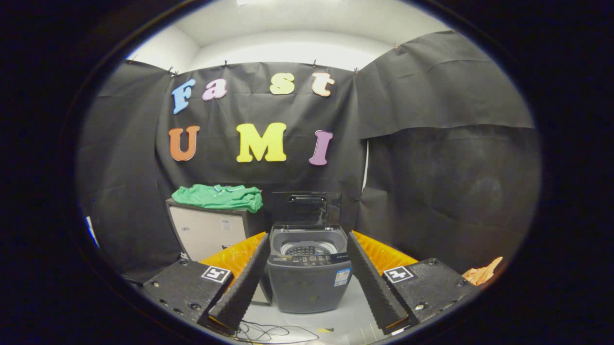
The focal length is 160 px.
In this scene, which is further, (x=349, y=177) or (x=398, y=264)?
(x=349, y=177)

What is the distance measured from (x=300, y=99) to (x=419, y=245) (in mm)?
1325

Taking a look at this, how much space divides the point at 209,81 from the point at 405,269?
1.52 m

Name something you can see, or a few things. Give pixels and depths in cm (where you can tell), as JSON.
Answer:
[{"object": "green garment", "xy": [218, 197], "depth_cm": 55.9}, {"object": "washing machine", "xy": [309, 274]}, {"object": "low cabinet", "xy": [209, 230], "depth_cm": 48.3}, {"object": "orange scrap", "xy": [482, 274]}]

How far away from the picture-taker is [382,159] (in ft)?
3.05

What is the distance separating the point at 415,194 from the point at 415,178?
9.4 centimetres

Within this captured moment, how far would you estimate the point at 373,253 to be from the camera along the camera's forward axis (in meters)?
0.10

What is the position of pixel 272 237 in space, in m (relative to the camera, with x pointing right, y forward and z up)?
(-0.160, 0.652, -0.344)

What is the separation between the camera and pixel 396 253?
90 mm

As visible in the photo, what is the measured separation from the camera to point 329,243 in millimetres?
724

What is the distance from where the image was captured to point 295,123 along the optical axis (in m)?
1.05

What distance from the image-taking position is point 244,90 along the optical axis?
0.95m

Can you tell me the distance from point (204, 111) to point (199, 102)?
12.2 centimetres

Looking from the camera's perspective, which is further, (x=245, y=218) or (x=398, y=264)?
(x=245, y=218)

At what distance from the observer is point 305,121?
1.07m

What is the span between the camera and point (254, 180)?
105.9 cm

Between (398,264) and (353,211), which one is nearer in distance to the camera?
(398,264)

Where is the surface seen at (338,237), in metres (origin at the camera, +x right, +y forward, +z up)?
(0.156, 0.703, -0.372)
